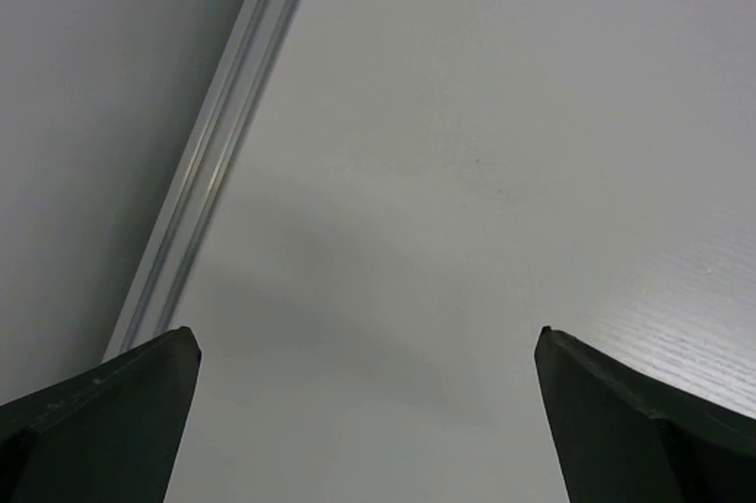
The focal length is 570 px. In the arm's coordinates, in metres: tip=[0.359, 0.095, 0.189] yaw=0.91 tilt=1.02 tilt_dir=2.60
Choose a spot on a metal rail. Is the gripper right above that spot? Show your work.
Metal rail: at (216, 156)
Spot straight below the gripper: (437, 345)
Error right in the image ≈ -0.145 m
Error up in the image ≈ 0.127 m
Image right, in the arm's axes = (cos(yaw), sin(yaw)) = (cos(0.91), sin(0.91)) = (0.614, 0.790)
Image up, in the arm's axes = (-sin(yaw), cos(yaw)) = (-0.790, 0.614)
Move = error right × image right + error up × image up = -0.145 × (0.614, 0.790) + 0.127 × (-0.790, 0.614) = (-0.189, -0.037) m
Goal = tip + move = (0.359, 0.095) + (-0.189, -0.037) = (0.170, 0.058) m
Distance to move = √((-0.189)² + (-0.037)²) = 0.193 m
Lined up (within 0.02 m)? 0.193 ≥ 0.02, so no
